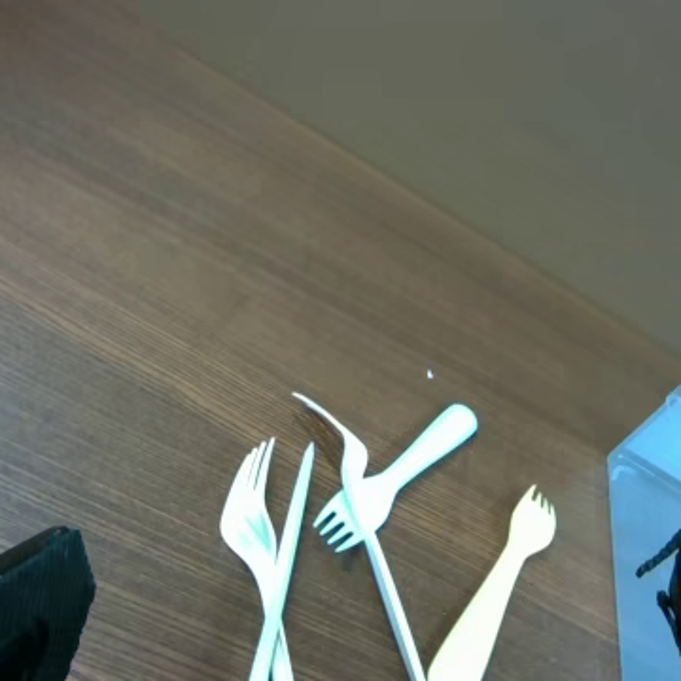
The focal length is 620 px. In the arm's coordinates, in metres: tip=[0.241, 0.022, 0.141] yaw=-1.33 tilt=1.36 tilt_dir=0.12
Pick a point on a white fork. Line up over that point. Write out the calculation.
White fork: at (481, 630)
Spot straight below the gripper: below the image
Error right in the image ≈ 0.141 m
Error up in the image ≈ 0.083 m
Image right, in the arm's axes = (cos(yaw), sin(yaw)) = (cos(-1.33), sin(-1.33)) = (0.238, -0.971)
Image up, in the arm's axes = (-sin(yaw), cos(yaw)) = (0.971, 0.238)
Move = error right × image right + error up × image up = 0.141 × (0.238, -0.971) + 0.083 × (0.971, 0.238) = (0.114, -0.117) m
Goal = tip + move = (0.241, 0.022) + (0.114, -0.117) = (0.355, -0.095) m
Distance to move = √(0.114² + (-0.117)²) = 0.163 m
Lined up before moving (within 0.02 m)? 0.163 ≥ 0.02, so no
